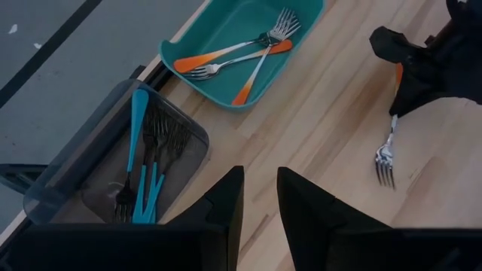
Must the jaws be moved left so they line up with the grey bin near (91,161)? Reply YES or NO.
YES
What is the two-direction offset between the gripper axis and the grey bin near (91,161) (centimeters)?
left by 22.2, down by 9.1
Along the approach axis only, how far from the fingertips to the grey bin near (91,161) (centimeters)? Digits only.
20.9
